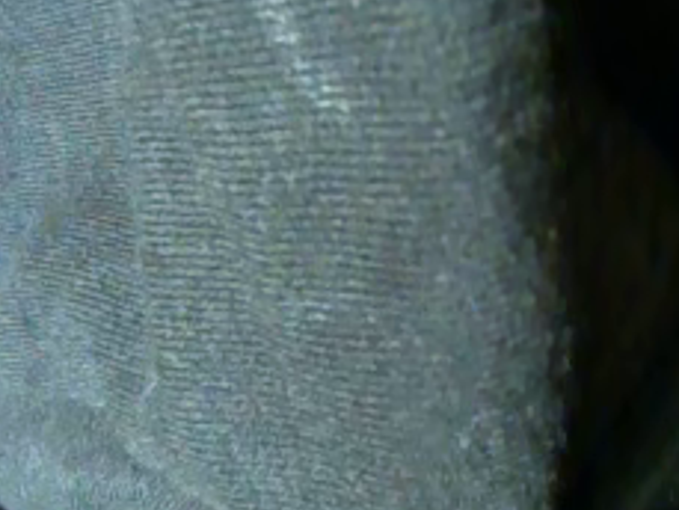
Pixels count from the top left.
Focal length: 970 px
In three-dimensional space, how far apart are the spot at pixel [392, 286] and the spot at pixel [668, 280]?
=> 2.4 cm
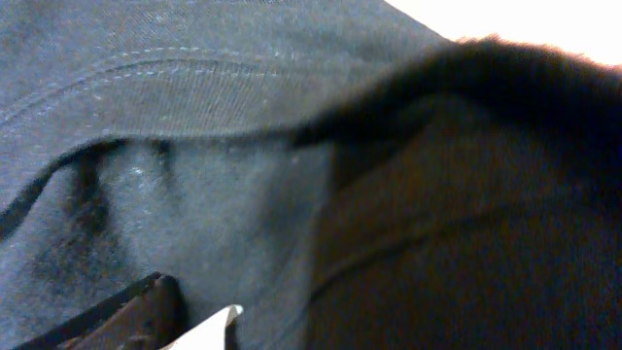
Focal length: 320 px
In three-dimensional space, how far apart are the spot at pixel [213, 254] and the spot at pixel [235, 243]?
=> 0.9 cm
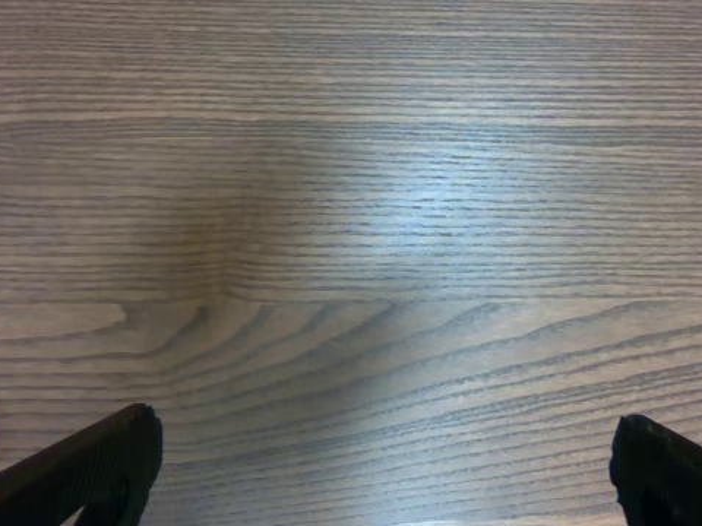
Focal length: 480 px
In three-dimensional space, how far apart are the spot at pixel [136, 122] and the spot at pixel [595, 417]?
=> 28.1 cm
